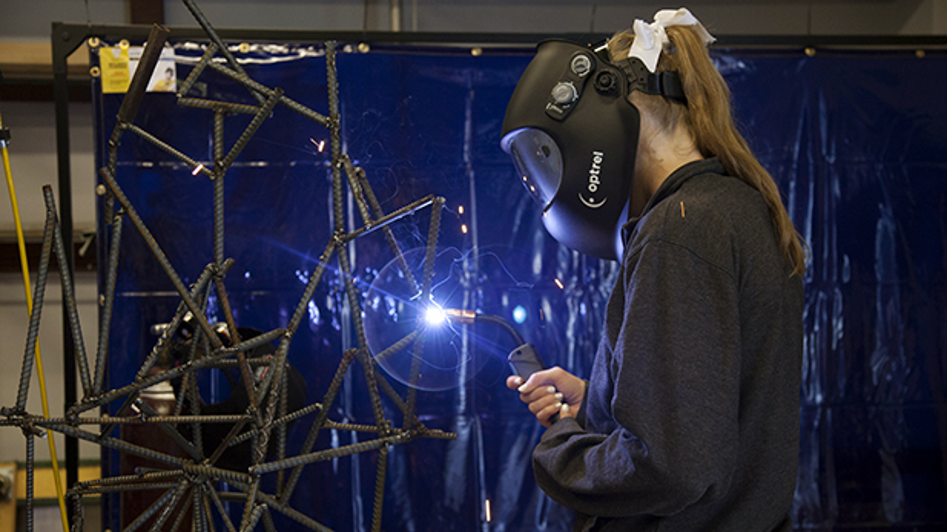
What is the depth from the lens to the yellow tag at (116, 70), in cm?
224.2
